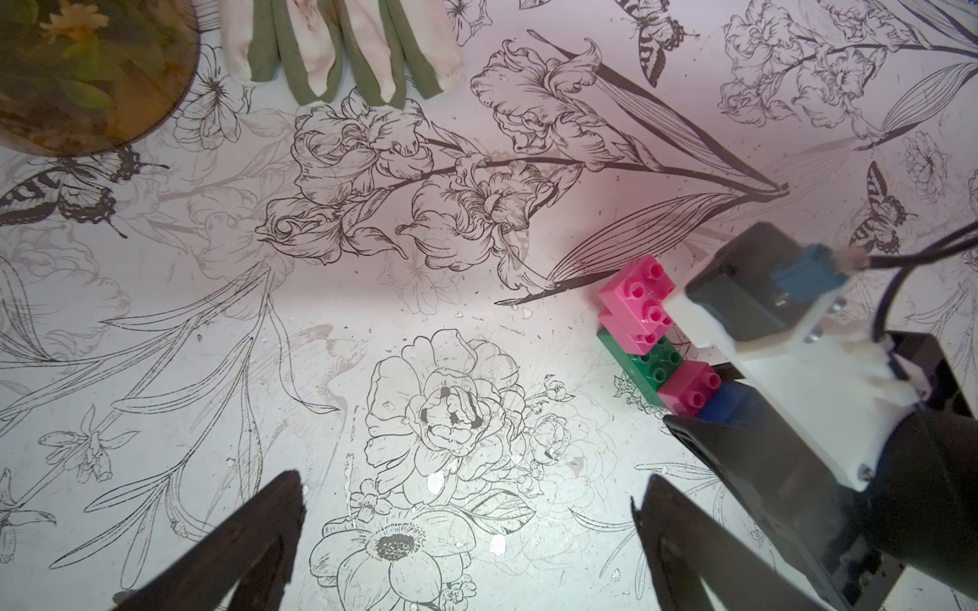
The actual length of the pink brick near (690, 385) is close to 0.035 meters.
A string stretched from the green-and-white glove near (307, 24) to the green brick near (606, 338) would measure 0.276 meters.
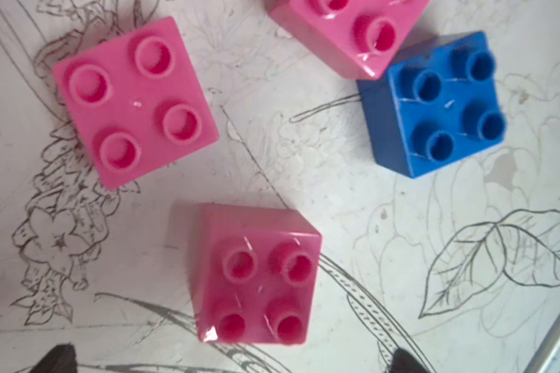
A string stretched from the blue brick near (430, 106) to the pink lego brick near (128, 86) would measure 0.083 meters.
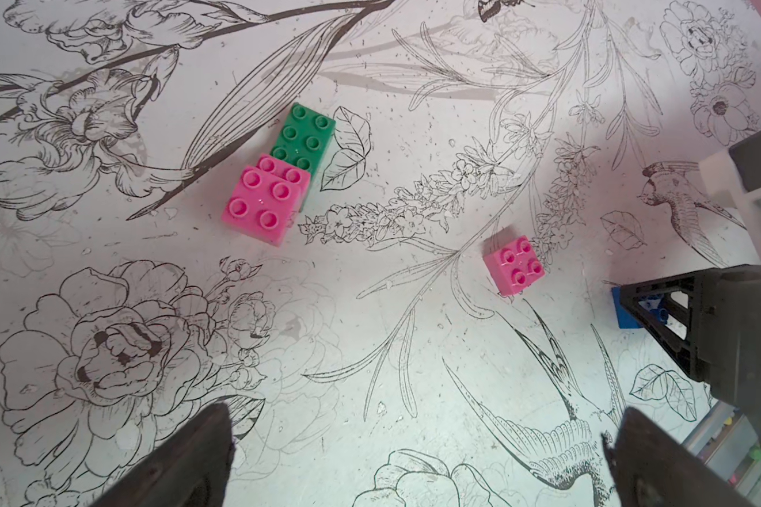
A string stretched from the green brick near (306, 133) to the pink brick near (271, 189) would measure 0.065 meters.
